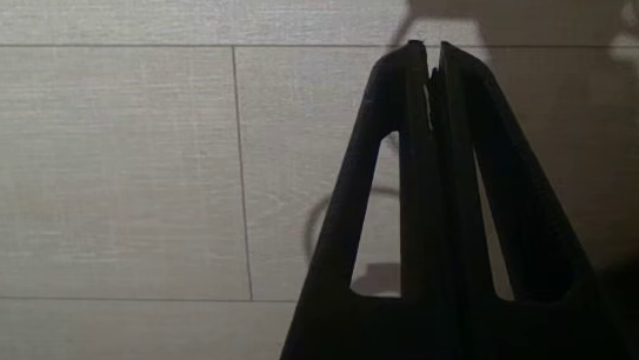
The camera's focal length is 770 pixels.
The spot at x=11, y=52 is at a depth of 19.3 inches.
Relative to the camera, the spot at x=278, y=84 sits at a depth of 19.2 inches.
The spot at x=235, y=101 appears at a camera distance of 19.5 inches.
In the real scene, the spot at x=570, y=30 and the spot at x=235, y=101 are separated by 8.5 inches, point to point.
